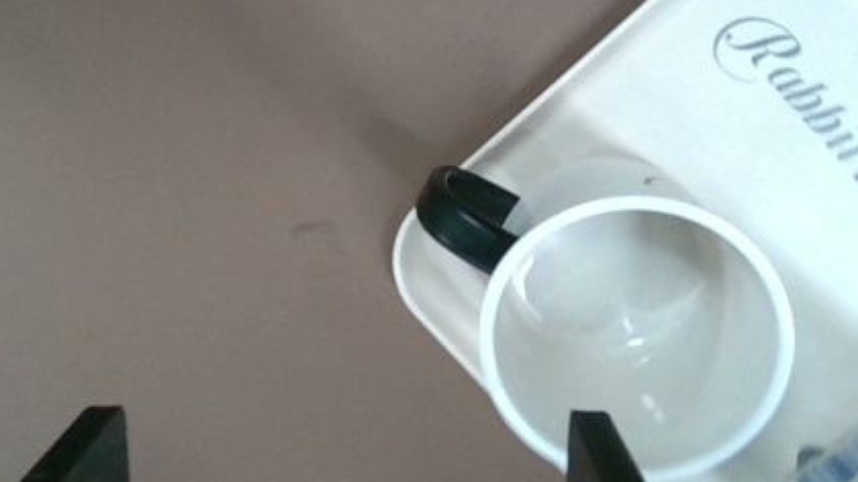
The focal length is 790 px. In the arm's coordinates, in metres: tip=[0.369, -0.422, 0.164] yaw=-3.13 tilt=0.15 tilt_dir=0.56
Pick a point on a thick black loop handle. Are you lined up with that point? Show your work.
Thick black loop handle: pixel (464, 209)
Spot straight below the gripper: (424, 240)
Offset right in the image ≈ 0.019 m
Offset up in the image ≈ 0.029 m
Image right, in the arm's axes = (cos(yaw), sin(yaw)) = (cos(-3.13), sin(-3.13)) = (-1.000, -0.012)
Image up, in the arm's axes = (-sin(yaw), cos(yaw)) = (0.012, -1.000)
Move = offset right × image right + offset up × image up = 0.019 × (-1.000, -0.012) + 0.029 × (0.012, -1.000) = (-0.019, -0.029) m
Goal = tip + move = (0.369, -0.422) + (-0.019, -0.029) = (0.350, -0.451) m
Length of the move = √((-0.019)² + (-0.029)²) = 0.035 m
Lined up (within 0.02 m)? 0.035 ≥ 0.02, so no
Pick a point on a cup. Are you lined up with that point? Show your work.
Cup: pixel (632, 307)
Spot straight below the gripper: (424, 240)
Offset right in the image ≈ 0.086 m
Offset up in the image ≈ -0.027 m
Image right, in the arm's axes = (cos(yaw), sin(yaw)) = (cos(-3.13), sin(-3.13)) = (-1.000, -0.012)
Image up, in the arm's axes = (-sin(yaw), cos(yaw)) = (0.012, -1.000)
Move = offset right × image right + offset up × image up = 0.086 × (-1.000, -0.012) + (-0.027) × (0.012, -1.000) = (-0.086, 0.026) m
Goal = tip + move = (0.369, -0.422) + (-0.086, 0.026) = (0.283, -0.396) m
Length of the move = √((-0.086)² + 0.026²) = 0.090 m
Lined up (within 0.02 m)? 0.090 ≥ 0.02, so no
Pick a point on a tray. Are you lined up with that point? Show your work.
Tray: pixel (783, 78)
Spot straight below the gripper: (424, 240)
Offset right in the image ≈ 0.139 m
Offset up in the image ≈ 0.066 m
Image right, in the arm's axes = (cos(yaw), sin(yaw)) = (cos(-3.13), sin(-3.13)) = (-1.000, -0.012)
Image up, in the arm's axes = (-sin(yaw), cos(yaw)) = (0.012, -1.000)
Move = offset right × image right + offset up × image up = 0.139 × (-1.000, -0.012) + 0.066 × (0.012, -1.000) = (-0.138, -0.068) m
Goal = tip + move = (0.369, -0.422) + (-0.138, -0.068) = (0.231, -0.490) m
Length of the move = √((-0.138)² + (-0.068)²) = 0.154 m
Lined up (within 0.02 m)? 0.154 ≥ 0.02, so no
